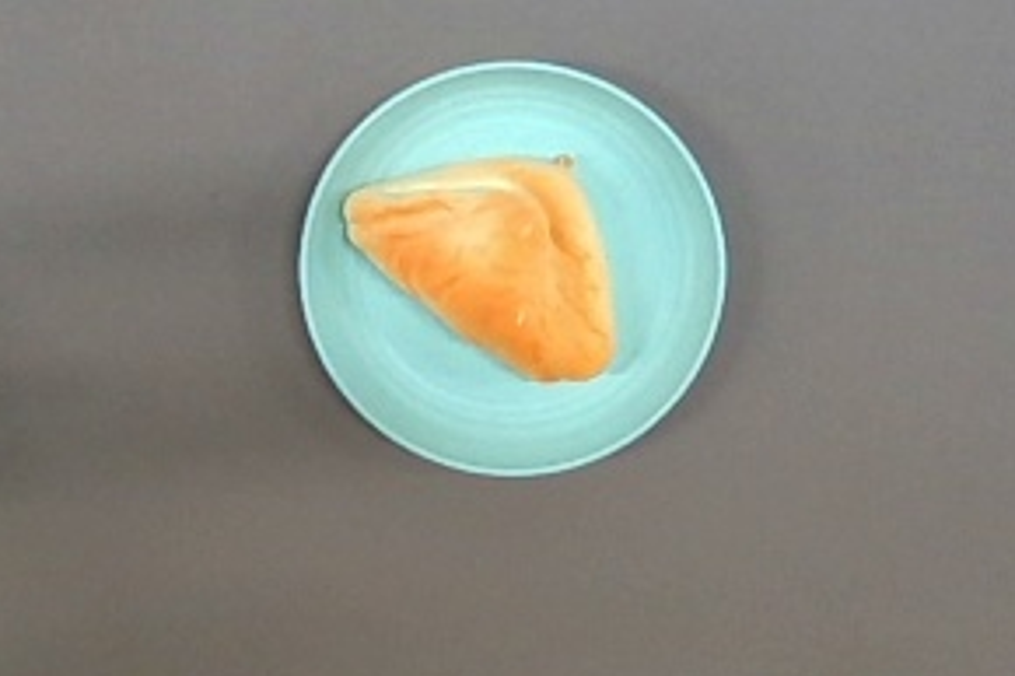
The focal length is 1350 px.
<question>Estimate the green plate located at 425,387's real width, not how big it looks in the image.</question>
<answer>~201 mm</answer>
